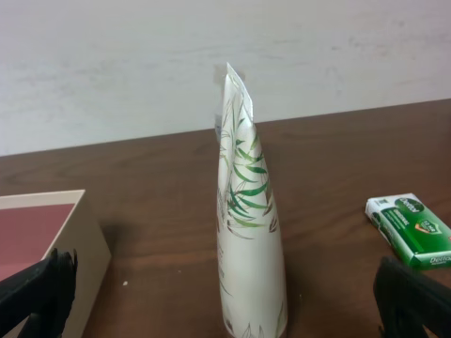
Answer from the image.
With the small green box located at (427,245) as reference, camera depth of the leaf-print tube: closer.
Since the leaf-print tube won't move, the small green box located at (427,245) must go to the left in the image to meet it.
